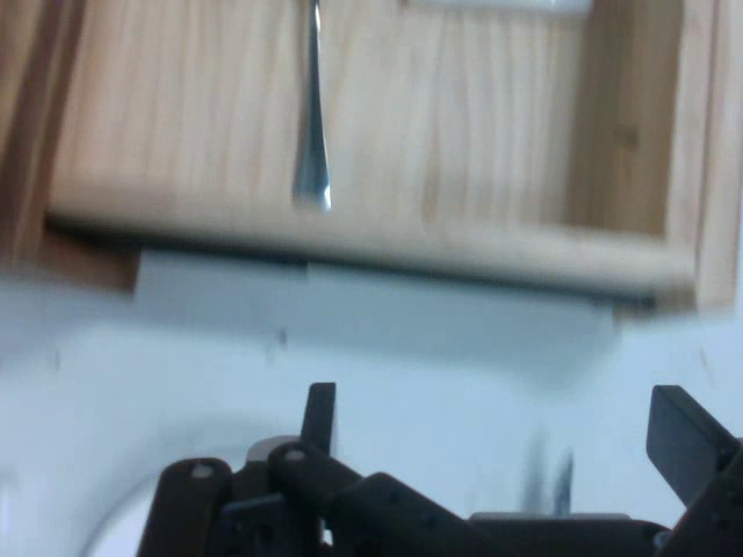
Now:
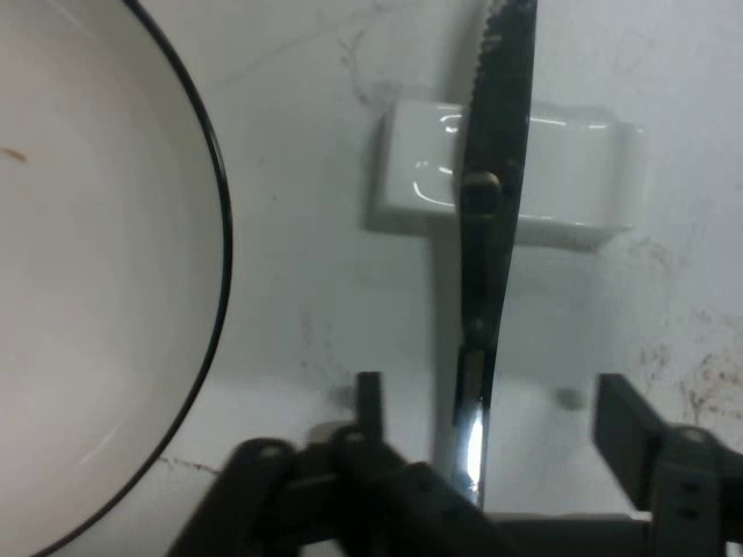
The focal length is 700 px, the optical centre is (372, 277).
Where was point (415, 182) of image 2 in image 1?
out of view
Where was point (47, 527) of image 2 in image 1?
out of view
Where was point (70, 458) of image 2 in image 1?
out of view
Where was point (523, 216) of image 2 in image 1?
out of view
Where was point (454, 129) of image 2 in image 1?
out of view
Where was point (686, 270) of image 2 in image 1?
out of view
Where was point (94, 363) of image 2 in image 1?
out of view
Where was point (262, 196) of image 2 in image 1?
out of view
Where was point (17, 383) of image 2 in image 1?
out of view
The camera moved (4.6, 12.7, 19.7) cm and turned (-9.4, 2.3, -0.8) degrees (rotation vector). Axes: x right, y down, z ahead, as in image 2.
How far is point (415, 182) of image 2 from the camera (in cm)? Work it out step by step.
Match in image 1: out of view, so can't triangulate
Depth by eye ≈ 18.7 cm
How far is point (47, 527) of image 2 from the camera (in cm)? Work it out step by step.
Match in image 1: out of view, so can't triangulate
Depth by eye ≈ 18.6 cm
